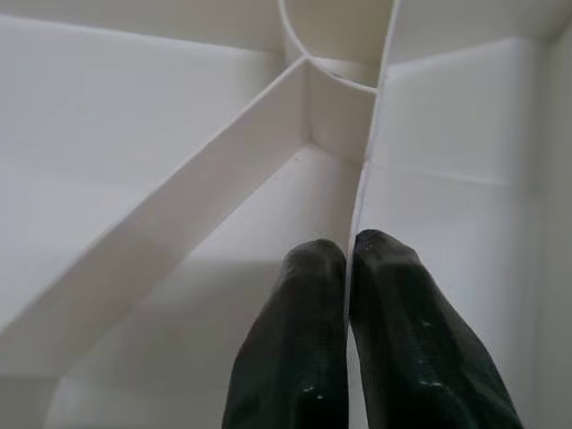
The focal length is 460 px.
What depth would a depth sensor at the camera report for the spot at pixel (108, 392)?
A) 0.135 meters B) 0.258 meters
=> A) 0.135 meters
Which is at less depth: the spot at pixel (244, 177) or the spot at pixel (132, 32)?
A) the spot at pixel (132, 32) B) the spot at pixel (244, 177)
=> B) the spot at pixel (244, 177)
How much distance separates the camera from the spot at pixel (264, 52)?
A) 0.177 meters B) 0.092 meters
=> A) 0.177 meters
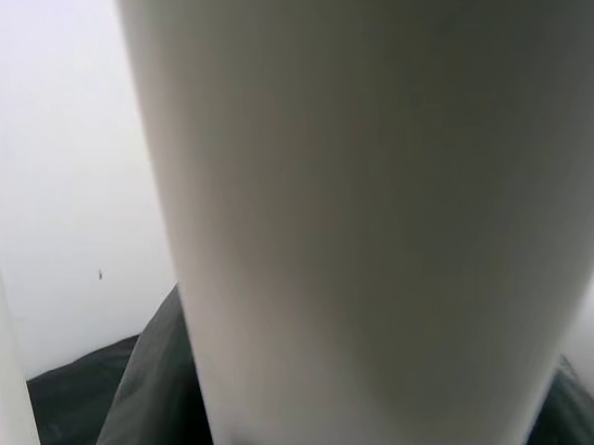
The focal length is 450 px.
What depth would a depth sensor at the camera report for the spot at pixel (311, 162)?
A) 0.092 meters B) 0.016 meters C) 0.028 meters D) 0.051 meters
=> D) 0.051 meters
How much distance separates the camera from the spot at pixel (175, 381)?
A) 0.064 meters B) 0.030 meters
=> A) 0.064 meters
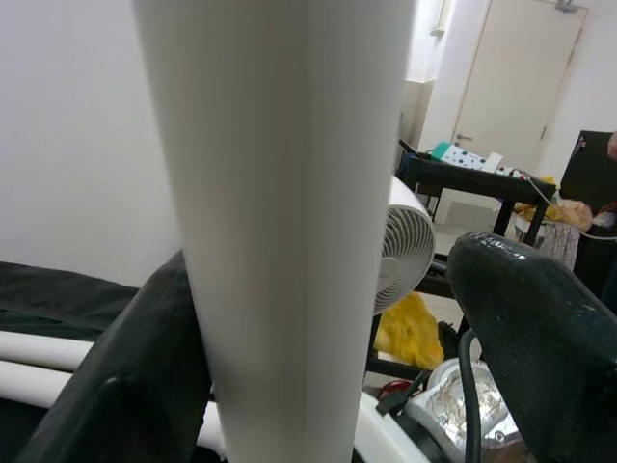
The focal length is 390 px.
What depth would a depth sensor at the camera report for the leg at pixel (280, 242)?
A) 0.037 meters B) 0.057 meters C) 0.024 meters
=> B) 0.057 meters
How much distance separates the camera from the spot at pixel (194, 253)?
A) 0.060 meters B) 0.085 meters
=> A) 0.060 meters
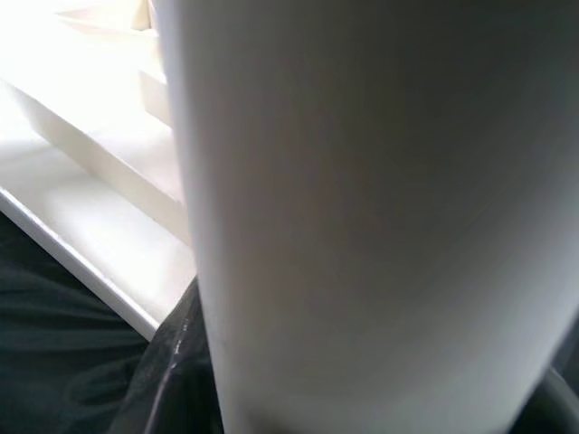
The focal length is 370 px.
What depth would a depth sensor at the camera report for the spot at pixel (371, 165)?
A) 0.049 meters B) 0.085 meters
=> A) 0.049 meters
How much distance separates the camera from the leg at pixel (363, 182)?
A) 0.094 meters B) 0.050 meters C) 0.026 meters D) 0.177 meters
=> B) 0.050 meters
